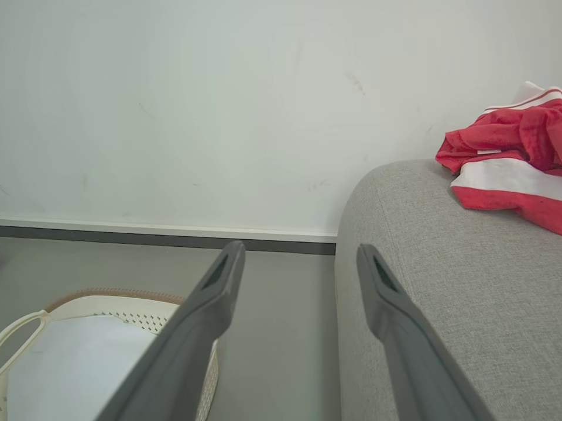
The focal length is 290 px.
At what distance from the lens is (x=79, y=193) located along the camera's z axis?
2.511 ft

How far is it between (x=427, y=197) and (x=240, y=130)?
0.41m

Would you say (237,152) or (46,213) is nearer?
(237,152)

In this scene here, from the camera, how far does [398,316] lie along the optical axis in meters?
0.07

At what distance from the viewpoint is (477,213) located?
299 millimetres

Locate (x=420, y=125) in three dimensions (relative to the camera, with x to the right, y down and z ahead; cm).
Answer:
(28.0, -17.2, 56.7)

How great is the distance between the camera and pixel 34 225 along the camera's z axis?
2.720 feet

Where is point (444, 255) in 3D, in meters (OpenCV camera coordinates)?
(0.159, 0.044, 0.264)

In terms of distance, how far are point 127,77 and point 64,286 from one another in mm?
513

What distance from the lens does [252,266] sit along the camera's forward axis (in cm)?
74.4

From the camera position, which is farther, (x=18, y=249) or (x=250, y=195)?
(x=18, y=249)

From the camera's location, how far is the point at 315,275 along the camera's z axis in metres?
0.71

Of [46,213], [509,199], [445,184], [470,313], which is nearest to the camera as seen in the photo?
[470,313]

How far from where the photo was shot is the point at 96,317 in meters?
0.51

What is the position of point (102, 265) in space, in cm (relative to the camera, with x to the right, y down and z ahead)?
(-46.9, 14.4, 76.7)

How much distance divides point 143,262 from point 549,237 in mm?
823

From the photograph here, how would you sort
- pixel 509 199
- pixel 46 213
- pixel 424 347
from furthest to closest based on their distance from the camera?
pixel 46 213 → pixel 509 199 → pixel 424 347

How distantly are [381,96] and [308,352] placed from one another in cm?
51.7

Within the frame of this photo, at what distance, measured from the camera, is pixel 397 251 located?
11.83 inches

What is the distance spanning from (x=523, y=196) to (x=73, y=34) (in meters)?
0.76

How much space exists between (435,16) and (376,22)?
0.10m

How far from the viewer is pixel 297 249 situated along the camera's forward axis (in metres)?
0.77

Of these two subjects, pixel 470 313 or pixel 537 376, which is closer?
pixel 537 376
